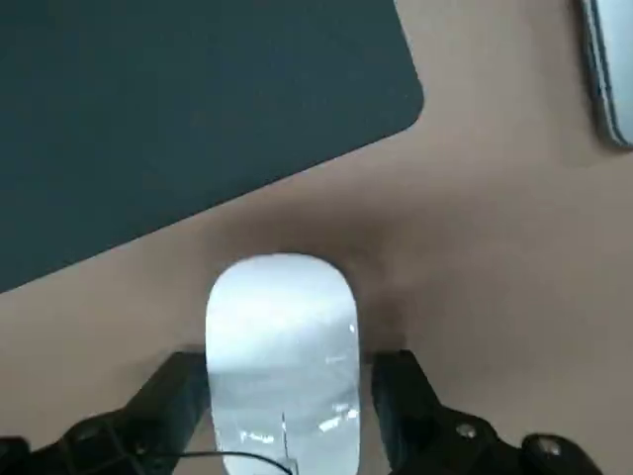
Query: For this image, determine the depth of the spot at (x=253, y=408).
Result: 14.1 cm
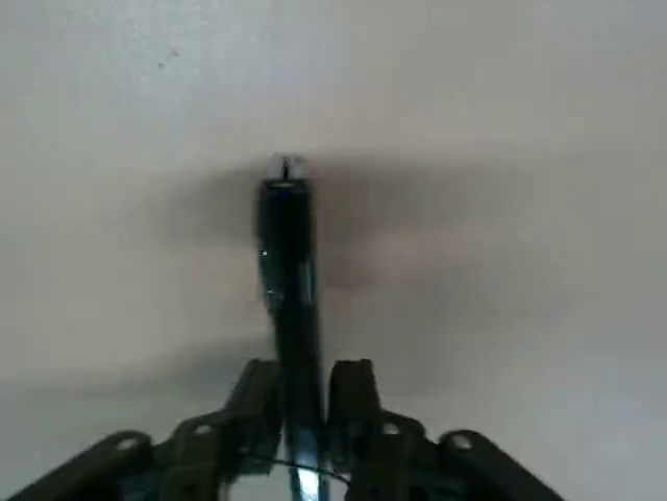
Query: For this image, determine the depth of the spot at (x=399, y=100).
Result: 15.9 cm
